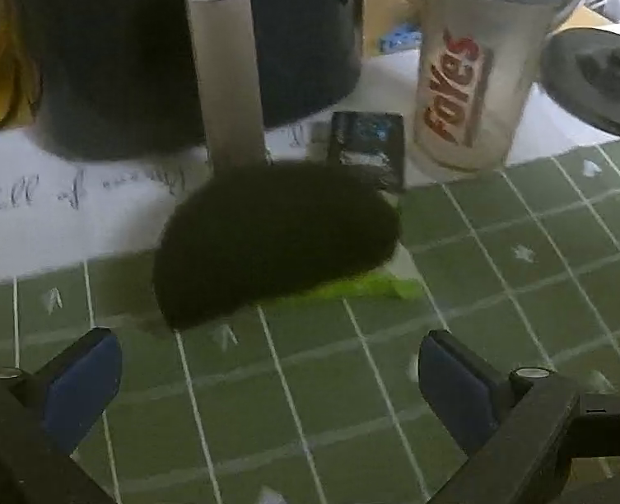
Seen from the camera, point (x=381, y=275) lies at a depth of 32.9 centimetres.
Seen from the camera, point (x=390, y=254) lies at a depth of 31.7 centimetres.
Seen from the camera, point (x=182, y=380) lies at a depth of 30.5 centimetres.
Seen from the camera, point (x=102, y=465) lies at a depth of 27.3 centimetres.
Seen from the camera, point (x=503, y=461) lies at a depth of 7.3 centimetres.
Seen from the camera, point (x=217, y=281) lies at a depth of 29.2 centimetres.
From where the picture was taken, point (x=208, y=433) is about 28.7 centimetres away.
